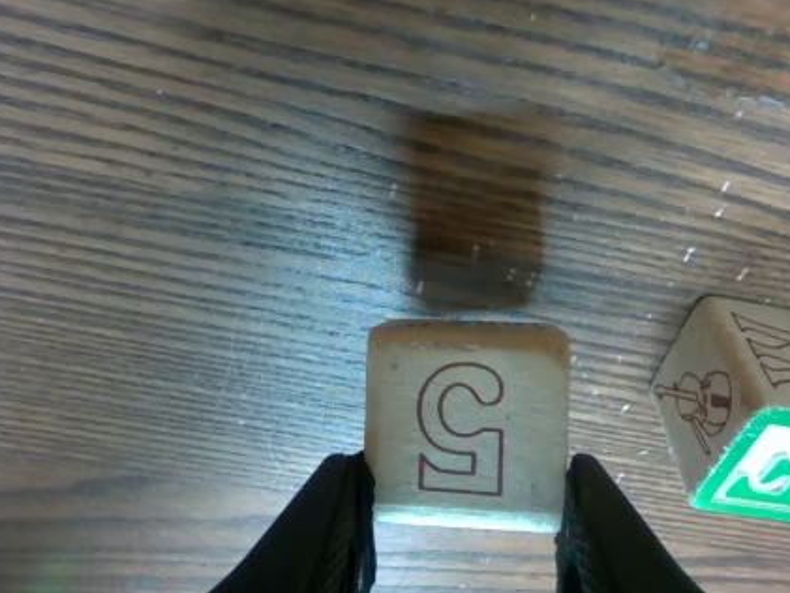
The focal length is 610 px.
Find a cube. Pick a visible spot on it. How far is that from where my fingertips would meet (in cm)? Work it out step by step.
Where the fingertips would meet: at (436, 491), depth ≈ 9.5 cm
Cube: at (468, 380), depth ≈ 9.2 cm
Ahead = object depth − fingertip depth = 9.2 − 9.5 = -0.3 cm
Right of the fingertips ≈ 0.5 cm
Down from the fingertips ≈ -1.8 cm
Distance = √(ahead² + right² + down²) = √((-0.3)² + 0.5² + (-1.8)²) = 1.9 cm
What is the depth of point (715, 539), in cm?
17.7
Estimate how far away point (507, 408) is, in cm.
9.2
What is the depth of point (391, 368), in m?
0.093
